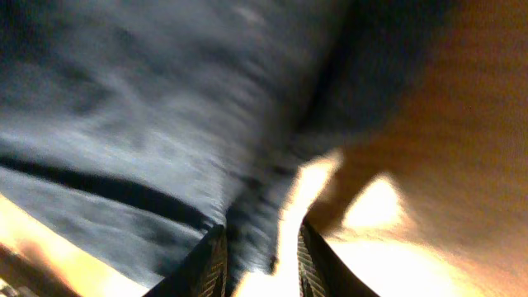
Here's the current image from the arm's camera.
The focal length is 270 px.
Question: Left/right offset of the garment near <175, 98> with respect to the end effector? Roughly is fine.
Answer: Left by 3 cm

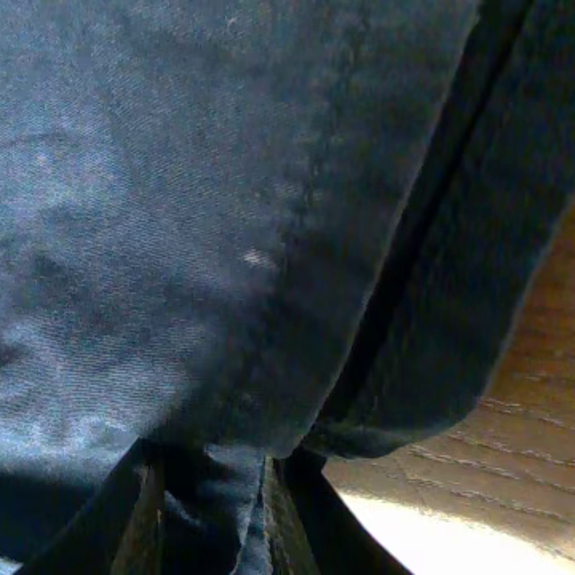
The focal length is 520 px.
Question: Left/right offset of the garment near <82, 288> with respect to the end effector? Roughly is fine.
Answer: Left by 3 cm

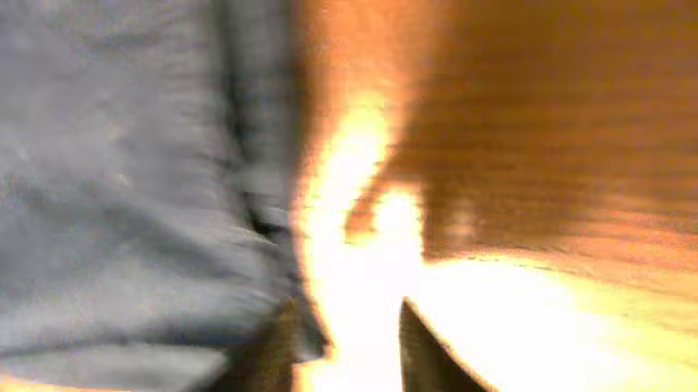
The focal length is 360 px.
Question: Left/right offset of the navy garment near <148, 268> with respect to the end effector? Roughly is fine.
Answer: Left by 9 cm

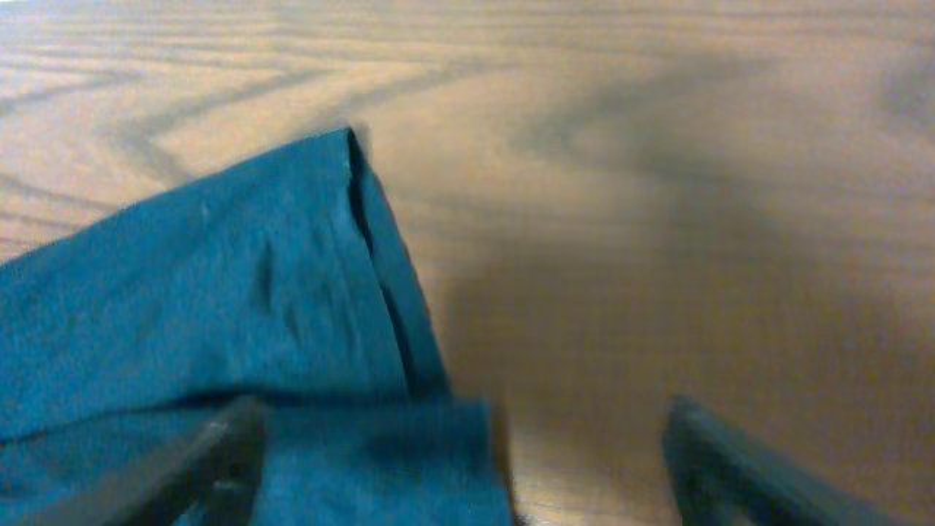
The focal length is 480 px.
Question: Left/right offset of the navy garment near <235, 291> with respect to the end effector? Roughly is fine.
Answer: Left by 9 cm

